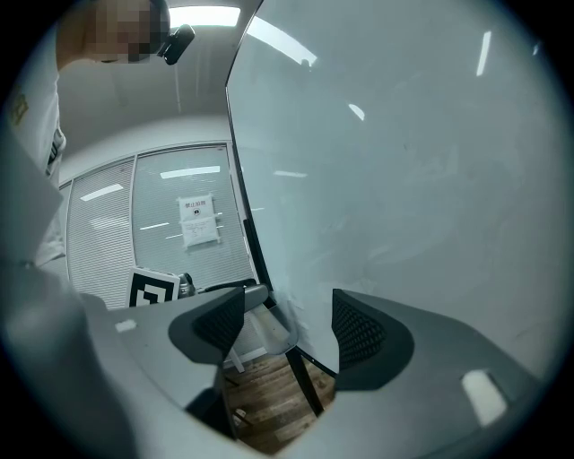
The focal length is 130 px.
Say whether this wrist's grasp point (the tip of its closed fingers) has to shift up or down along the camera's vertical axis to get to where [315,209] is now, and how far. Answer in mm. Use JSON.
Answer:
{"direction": "up", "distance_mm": 72}

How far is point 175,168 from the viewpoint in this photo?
3.652 ft

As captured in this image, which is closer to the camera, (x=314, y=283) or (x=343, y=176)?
(x=343, y=176)

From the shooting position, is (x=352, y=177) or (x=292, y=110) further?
(x=292, y=110)

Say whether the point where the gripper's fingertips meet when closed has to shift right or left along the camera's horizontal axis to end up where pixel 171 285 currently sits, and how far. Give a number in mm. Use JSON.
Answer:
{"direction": "left", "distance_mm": 118}

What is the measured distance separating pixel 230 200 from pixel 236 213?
0.153 metres

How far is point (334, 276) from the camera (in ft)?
0.443

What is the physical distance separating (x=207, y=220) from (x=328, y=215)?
1302 mm

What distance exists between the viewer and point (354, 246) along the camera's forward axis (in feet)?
0.361

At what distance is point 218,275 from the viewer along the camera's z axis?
1.121m

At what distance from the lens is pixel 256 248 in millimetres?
304

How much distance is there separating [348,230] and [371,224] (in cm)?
2.2

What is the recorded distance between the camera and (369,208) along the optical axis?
9.3 cm

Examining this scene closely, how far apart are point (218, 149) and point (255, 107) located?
1.530 metres

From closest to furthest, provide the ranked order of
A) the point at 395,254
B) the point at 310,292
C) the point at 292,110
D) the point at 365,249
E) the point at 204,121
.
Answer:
1. the point at 395,254
2. the point at 365,249
3. the point at 292,110
4. the point at 310,292
5. the point at 204,121

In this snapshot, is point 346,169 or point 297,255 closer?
point 346,169

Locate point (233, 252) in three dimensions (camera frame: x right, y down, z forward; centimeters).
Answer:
(-50.6, 23.7, 122.5)

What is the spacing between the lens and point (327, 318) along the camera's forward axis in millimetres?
154

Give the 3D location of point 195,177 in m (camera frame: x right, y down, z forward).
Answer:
(-0.934, -0.507, 1.196)

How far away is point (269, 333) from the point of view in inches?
7.55

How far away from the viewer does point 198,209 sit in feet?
3.760

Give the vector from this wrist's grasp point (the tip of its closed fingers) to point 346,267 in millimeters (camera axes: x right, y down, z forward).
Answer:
(64, -14, 14)

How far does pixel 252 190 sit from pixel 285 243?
142 mm

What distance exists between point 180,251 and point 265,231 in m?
1.204

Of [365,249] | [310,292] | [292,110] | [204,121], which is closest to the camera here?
[365,249]

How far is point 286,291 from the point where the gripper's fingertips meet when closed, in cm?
14.3

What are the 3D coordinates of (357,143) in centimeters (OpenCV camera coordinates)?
(5.4, -6.4, 8.8)
